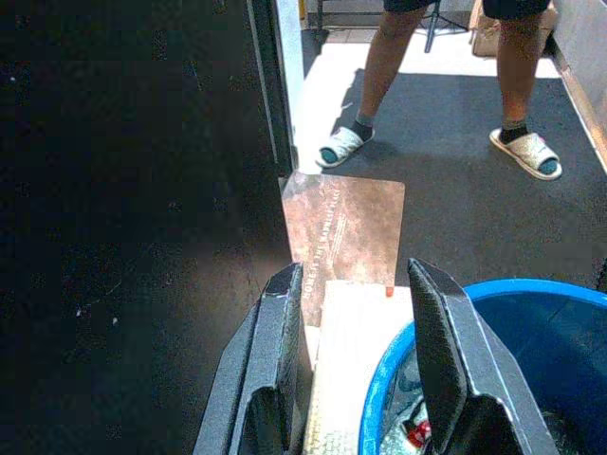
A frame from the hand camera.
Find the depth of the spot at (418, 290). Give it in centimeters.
around 9.9cm

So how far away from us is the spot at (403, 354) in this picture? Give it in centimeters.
around 32.0cm

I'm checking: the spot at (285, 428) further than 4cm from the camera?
yep

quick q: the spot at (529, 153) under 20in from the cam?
nope

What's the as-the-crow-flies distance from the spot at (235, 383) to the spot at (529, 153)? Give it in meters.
around 1.345m

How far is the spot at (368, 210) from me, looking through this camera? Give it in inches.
around 44.3in

